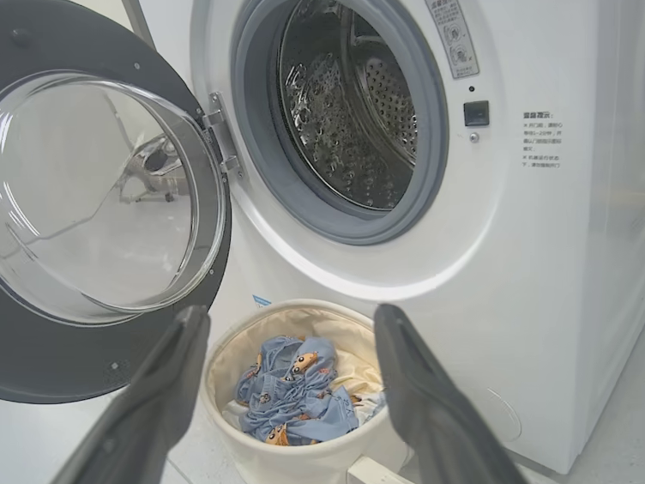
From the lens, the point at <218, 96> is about 62 centimetres away.
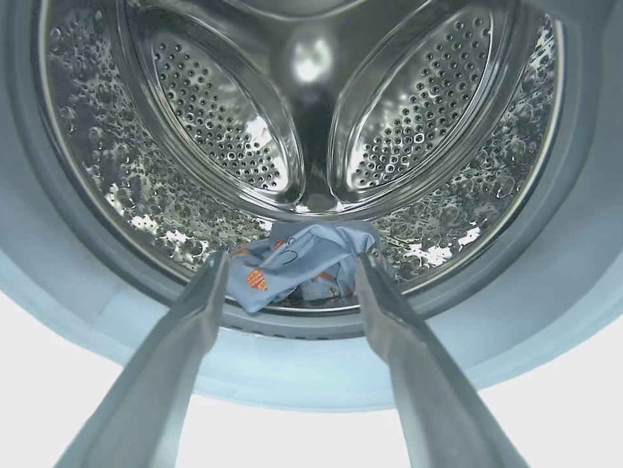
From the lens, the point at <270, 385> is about 23 centimetres away.
